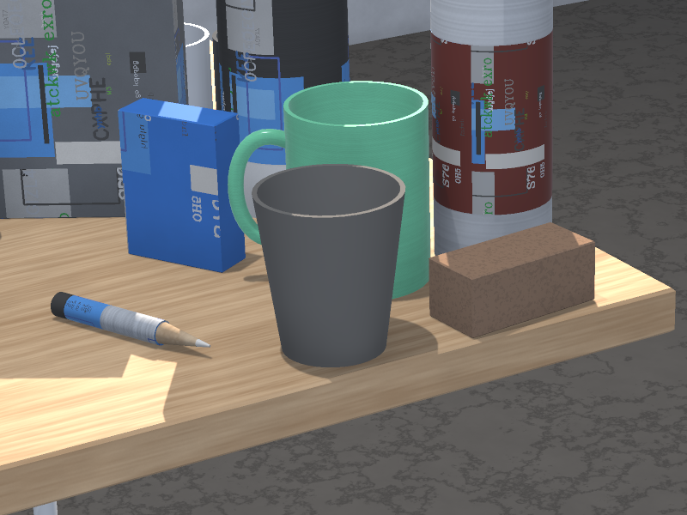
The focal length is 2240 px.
0.6 meters: is the box near (x=179, y=184) farther than that from the camera? Return a boolean. True
From the camera's point of view, is the spot at (x=557, y=166) or the marker near (x=120, y=321) farther away? Tell me briefly. It would be the spot at (x=557, y=166).
From this vantage point, how far off is the cup near (x=331, y=258)? Tell me briefly. The depth is 1.3 meters.
Determine whether the spot at (x=643, y=153) is positioned at a distance of less than 2 meters from the camera. Return a boolean. False
